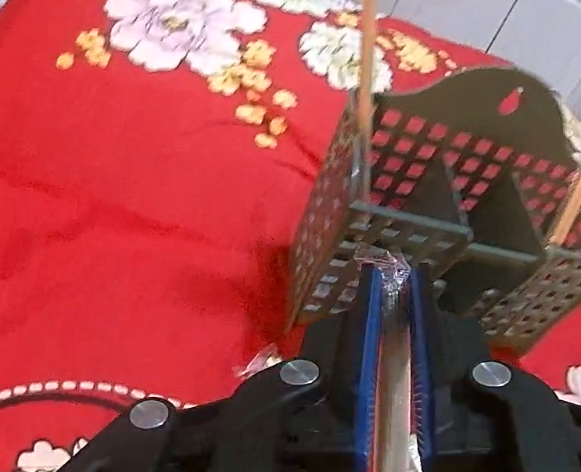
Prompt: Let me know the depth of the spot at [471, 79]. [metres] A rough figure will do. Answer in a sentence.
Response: The estimated depth of the spot at [471, 79] from the camera is 0.23 m.

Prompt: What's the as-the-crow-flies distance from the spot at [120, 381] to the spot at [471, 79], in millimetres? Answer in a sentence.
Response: The spot at [471, 79] lies at a distance from the spot at [120, 381] of about 239 mm.

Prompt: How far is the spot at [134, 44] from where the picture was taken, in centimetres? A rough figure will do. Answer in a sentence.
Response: The depth of the spot at [134, 44] is 40 cm.

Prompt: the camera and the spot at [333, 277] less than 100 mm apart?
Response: No.

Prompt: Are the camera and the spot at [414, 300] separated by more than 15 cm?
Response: No.

